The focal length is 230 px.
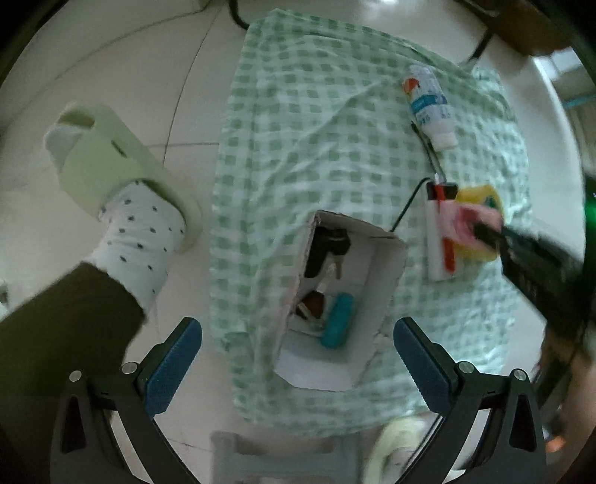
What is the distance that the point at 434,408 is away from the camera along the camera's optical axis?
0.202ft

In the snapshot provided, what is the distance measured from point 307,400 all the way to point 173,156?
42.0cm

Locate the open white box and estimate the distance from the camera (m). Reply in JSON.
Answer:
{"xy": [387, 275], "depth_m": 0.229}

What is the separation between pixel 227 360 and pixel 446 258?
35.9cm

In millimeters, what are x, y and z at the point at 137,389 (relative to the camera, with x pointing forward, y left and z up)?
(54, 55, -47)

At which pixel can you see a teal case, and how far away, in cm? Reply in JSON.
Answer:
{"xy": [338, 319], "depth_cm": 28.4}

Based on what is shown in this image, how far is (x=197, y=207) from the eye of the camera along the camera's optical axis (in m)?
0.284

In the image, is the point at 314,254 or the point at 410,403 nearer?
the point at 314,254

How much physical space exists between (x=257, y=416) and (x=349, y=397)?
151 millimetres

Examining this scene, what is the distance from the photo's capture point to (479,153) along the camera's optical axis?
0.282 m

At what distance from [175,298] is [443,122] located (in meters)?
0.466

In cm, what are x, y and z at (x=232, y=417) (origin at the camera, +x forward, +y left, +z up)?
(33.0, 11.9, -30.5)

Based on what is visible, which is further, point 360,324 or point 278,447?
point 278,447

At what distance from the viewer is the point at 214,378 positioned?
1.045 ft

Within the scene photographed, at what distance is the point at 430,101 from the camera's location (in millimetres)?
231

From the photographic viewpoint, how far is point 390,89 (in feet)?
0.876

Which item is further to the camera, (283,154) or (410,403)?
(410,403)

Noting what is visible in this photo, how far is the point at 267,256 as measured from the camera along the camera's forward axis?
0.956 feet

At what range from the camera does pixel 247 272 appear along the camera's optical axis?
0.975 ft
